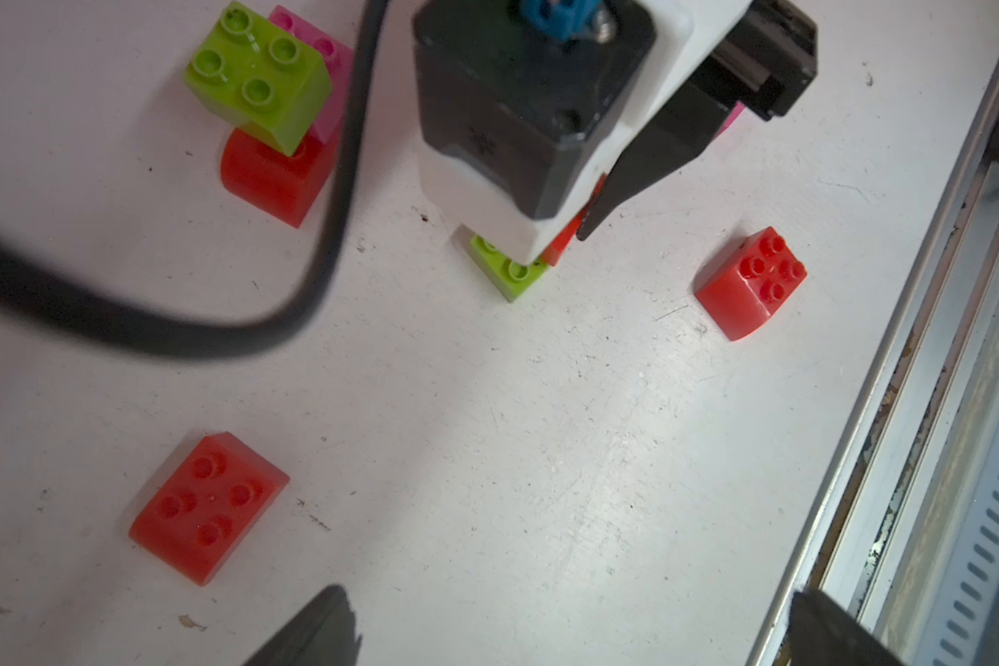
the green brick seen at <259, 78> lateral side relative to the gripper: left
wrist-cam vertical offset from the tool axis to the green brick seen at <259, 78>: up: 3.5 in
axial distance tip to the green brick seen at <259, 78>: 4.6 in
